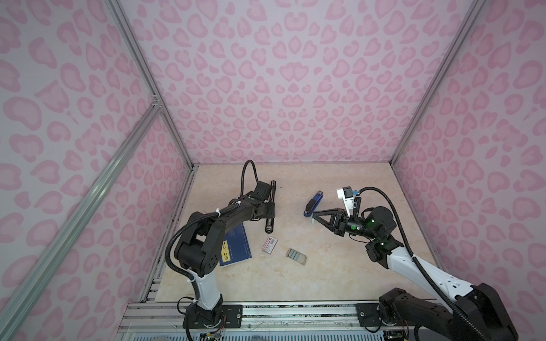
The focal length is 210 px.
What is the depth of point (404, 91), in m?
0.951
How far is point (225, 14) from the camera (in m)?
0.742
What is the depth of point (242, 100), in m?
0.976
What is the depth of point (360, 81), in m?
0.919
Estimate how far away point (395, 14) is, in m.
0.744
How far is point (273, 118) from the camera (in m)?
1.042
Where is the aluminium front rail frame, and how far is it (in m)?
(338, 322), 0.735 m
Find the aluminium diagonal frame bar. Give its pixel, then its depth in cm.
(66, 234), 52.5 cm
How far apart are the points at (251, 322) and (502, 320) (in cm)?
66.0
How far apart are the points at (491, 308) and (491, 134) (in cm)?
56.9
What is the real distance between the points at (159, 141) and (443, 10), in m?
1.218
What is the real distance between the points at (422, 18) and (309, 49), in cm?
39.6
